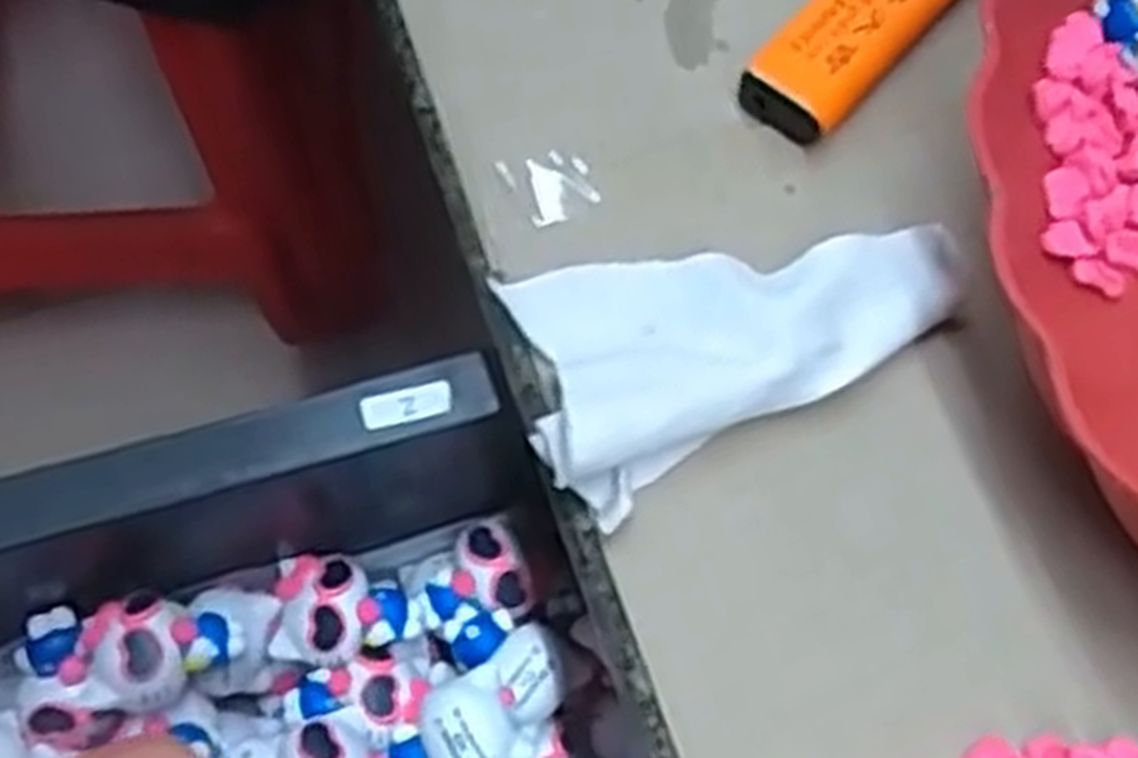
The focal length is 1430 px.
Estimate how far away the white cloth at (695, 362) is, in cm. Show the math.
Endpoints: (520, 333), (953, 244)
True size ≈ 9.2 cm
Size in pixels = sqrt((953 - 520)^2 + (333 - 244)^2) = 442 px
Depth = focal length * true size / size in pixels = 1430 * 9.2 / 442 = 29.8 cm
